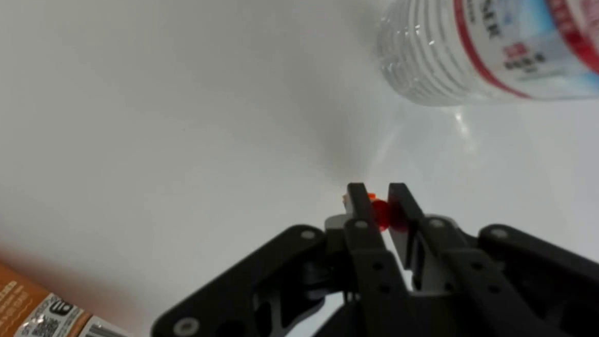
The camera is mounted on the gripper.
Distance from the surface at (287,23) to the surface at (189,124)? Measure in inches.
3.0
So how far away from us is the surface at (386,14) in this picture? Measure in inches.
7.7
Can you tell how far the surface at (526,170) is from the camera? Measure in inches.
8.6
